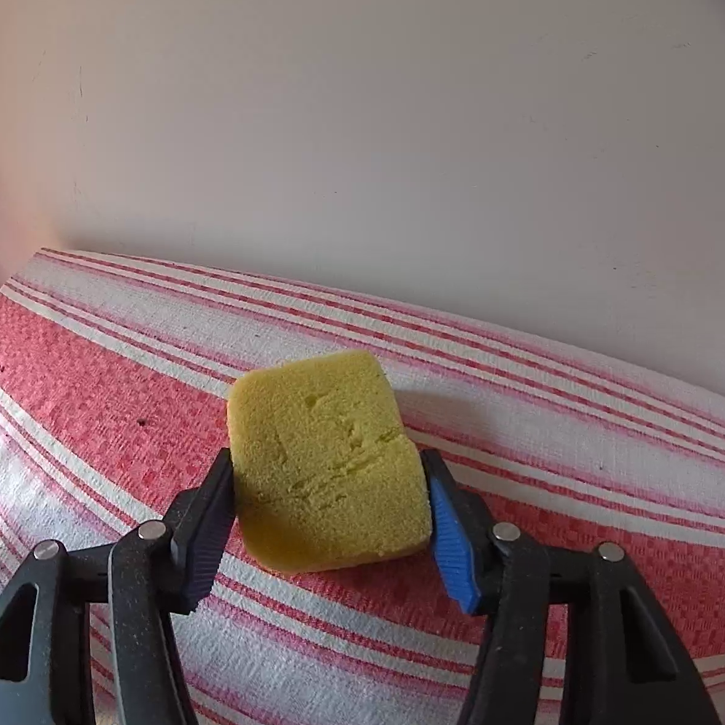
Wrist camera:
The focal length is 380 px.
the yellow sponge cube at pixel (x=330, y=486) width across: 57 mm
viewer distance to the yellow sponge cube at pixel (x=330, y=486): 111 mm
